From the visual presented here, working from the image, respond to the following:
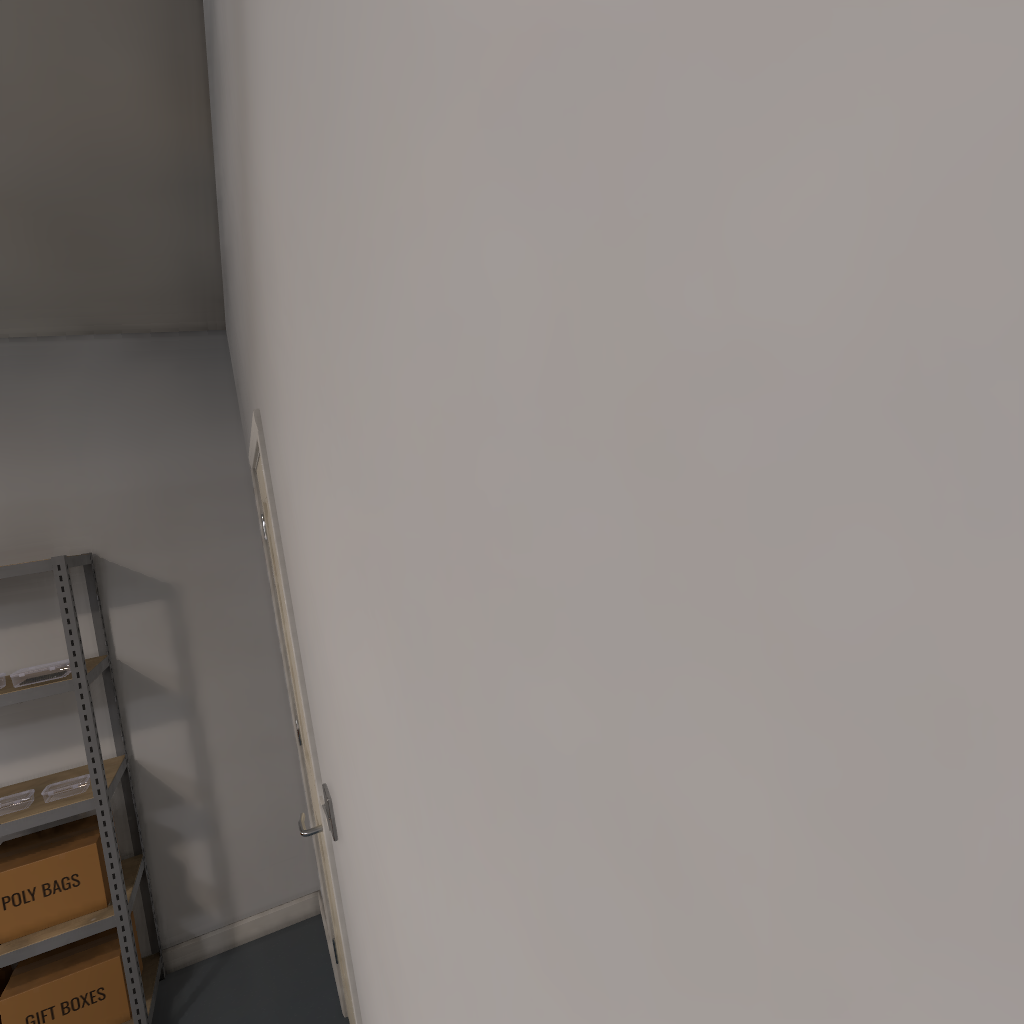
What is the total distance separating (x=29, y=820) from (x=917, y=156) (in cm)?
286.1

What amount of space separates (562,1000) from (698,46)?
0.297m

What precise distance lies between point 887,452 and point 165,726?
3.152 meters

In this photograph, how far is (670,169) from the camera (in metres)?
0.118

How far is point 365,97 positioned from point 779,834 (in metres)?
0.329

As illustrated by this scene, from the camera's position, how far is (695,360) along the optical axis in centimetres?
12.0

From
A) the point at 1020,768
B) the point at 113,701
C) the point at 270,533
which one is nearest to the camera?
the point at 1020,768

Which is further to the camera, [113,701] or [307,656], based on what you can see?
[113,701]

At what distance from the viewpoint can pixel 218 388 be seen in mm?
2812

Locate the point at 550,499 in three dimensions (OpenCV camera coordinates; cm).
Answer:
(1.1, -0.4, 18.4)

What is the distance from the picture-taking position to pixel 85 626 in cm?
258.2

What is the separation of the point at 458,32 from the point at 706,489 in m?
0.167

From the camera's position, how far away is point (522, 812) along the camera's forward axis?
0.812 feet

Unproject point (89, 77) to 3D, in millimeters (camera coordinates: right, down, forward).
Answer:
(-825, -849, 1227)

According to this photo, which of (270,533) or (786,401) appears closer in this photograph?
(786,401)

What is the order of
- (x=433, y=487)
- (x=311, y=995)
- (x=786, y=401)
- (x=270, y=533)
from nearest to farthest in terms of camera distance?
(x=786, y=401) → (x=433, y=487) → (x=270, y=533) → (x=311, y=995)

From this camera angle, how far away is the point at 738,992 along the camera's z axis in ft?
0.454

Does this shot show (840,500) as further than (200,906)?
No

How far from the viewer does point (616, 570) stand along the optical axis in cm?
15.7

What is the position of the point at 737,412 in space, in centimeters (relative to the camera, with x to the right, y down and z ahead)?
(4.0, -1.8, 11.2)

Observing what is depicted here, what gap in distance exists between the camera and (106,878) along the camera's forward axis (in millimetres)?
2301

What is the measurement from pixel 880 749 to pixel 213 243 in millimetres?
2321

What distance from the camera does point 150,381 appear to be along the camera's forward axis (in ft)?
8.882
